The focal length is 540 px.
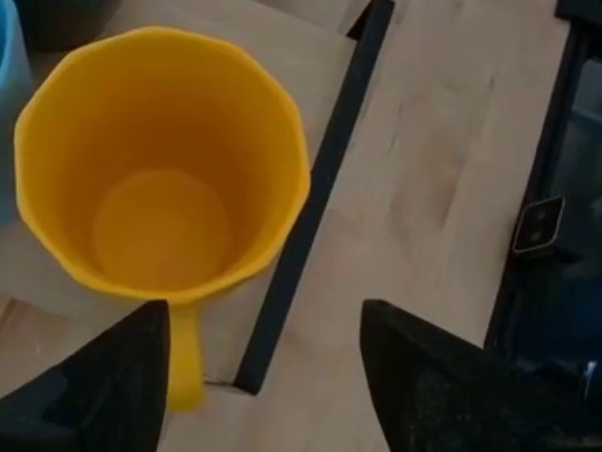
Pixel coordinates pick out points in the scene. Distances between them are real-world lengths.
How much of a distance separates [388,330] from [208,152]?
14.1cm

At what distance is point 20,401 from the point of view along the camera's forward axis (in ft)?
0.198

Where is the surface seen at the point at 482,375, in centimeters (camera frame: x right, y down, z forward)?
(2.4, 2.0, 7.6)

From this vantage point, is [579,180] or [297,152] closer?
[297,152]

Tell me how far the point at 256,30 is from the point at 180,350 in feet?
0.651

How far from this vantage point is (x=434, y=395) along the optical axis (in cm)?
8.0

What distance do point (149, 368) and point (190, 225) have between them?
0.502 feet

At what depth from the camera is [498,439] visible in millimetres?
67

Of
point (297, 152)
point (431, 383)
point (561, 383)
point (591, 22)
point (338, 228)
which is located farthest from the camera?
point (561, 383)

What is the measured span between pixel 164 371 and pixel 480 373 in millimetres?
55

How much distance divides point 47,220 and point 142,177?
0.260 feet

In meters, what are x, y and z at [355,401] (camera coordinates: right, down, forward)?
(0.039, 0.131, 0.405)

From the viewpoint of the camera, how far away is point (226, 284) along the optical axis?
0.150m

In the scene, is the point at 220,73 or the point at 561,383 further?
the point at 561,383

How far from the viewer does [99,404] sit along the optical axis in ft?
0.200

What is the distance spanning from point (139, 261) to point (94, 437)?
0.564 feet

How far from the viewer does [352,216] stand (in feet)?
1.452

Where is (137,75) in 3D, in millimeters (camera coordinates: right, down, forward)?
(-55, -51, 175)

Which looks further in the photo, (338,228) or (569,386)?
(569,386)

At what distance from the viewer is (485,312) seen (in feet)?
1.486

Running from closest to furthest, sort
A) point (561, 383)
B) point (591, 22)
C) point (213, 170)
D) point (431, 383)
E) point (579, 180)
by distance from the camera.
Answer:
1. point (431, 383)
2. point (213, 170)
3. point (591, 22)
4. point (561, 383)
5. point (579, 180)

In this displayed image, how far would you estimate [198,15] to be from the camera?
28.6 cm

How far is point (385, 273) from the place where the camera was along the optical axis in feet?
1.437
